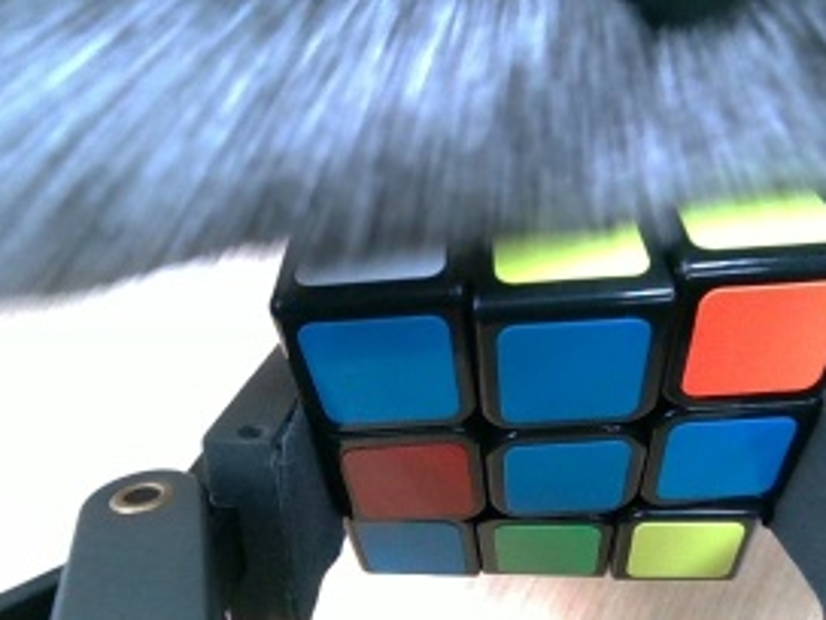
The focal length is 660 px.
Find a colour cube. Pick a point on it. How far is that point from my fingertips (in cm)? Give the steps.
Where the fingertips would meet: at (536, 396), depth ≈ 11.2 cm
Colour cube: at (560, 381), depth ≈ 7.3 cm
Ahead = object depth - fingertip depth = 7.3 - 11.2 = -3.9 cm
Right of the fingertips ≈ -0.1 cm
Down from the fingertips ≈ -0.4 cm
Total distance = sqrt(ahead^2 + right^2 + down^2) = sqrt((-3.9)^2 + (-0.1)^2 + (-0.4)^2) = 3.9 cm
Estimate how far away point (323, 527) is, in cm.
8.6
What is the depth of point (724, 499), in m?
0.087
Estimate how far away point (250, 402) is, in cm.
8.0
